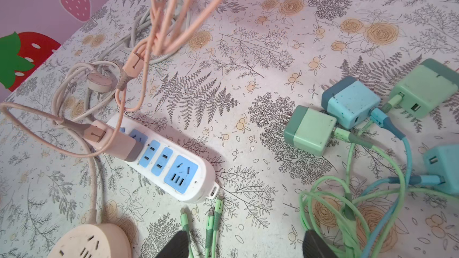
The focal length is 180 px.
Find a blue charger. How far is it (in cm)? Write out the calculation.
Position in the image: (350, 100)
Edges: (332, 85), (366, 117)
Apparent size = sqrt((366 - 332)^2 + (117 - 85)^2) = 47 px
Actual size ≈ 4.9 cm
Depth = focal length * actual size / apparent size = 180 * 4.9 / 47 = 18.8 cm
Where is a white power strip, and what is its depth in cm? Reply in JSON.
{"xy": [179, 171], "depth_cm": 21.5}
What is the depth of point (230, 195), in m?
0.219
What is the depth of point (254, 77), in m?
0.276
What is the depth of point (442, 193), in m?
0.158
